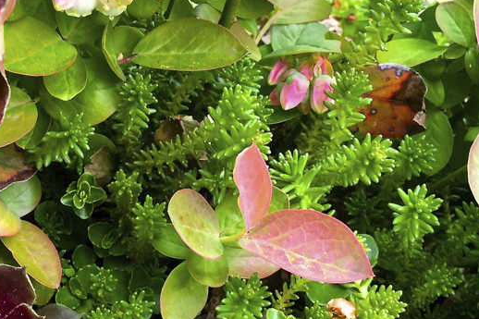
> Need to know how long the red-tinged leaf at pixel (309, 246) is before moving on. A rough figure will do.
4 centimetres
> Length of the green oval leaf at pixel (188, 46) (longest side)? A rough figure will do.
3 centimetres
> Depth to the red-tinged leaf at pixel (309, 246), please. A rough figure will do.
31 centimetres
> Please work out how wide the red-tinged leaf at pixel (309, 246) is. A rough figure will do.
2 centimetres
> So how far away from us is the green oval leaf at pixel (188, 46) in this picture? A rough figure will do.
33 centimetres
